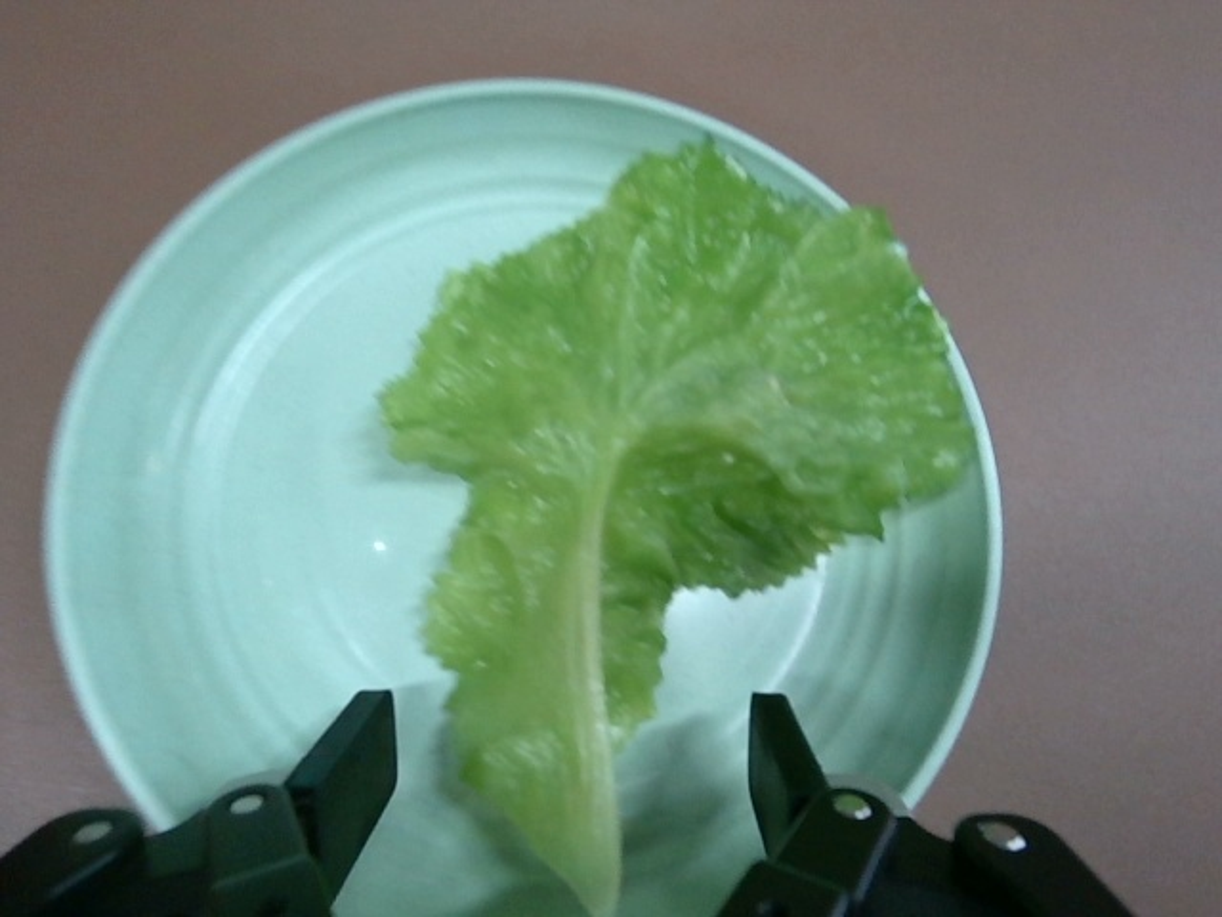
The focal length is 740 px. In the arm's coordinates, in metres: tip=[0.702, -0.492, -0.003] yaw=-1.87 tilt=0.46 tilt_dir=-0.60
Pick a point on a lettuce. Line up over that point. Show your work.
Lettuce: at (694, 390)
Going straight down, the gripper lands at: (570, 746)
Offset right in the picture: about 0.025 m
Offset up in the picture: about 0.074 m
Picture right, in the arm's axes = (cos(yaw), sin(yaw)) = (cos(-1.87), sin(-1.87)) = (-0.295, -0.956)
Picture up, in the arm's axes = (-sin(yaw), cos(yaw)) = (0.956, -0.295)
Move = offset right * picture right + offset up * picture up = 0.025 * (-0.295, -0.956) + 0.074 * (0.956, -0.295) = (0.063, -0.046) m
Target = tip + move = (0.702, -0.492) + (0.063, -0.046) = (0.765, -0.538) m
Length of the move = sqrt(0.063^2 + (-0.046)^2) = 0.078 m
Lined up before moving (within 0.02 m)? 0.078 >= 0.02, so no
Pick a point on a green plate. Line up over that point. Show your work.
Green plate: at (243, 553)
Going straight down, the gripper lands at: (570, 746)
Offset right in the picture: about -0.070 m
Offset up in the picture: about 0.039 m
Picture right, in the arm's axes = (cos(yaw), sin(yaw)) = (cos(-1.87), sin(-1.87)) = (-0.295, -0.956)
Picture up, in the arm's axes = (-sin(yaw), cos(yaw)) = (0.956, -0.295)
Move = offset right * picture right + offset up * picture up = -0.070 * (-0.295, -0.956) + 0.039 * (0.956, -0.295) = (0.058, 0.055) m
Target = tip + move = (0.702, -0.492) + (0.058, 0.055) = (0.760, -0.437) m
Length of the move = sqrt(0.058^2 + 0.055^2) = 0.080 m
Lined up before moving (within 0.02 m)? 0.080 >= 0.02, so no
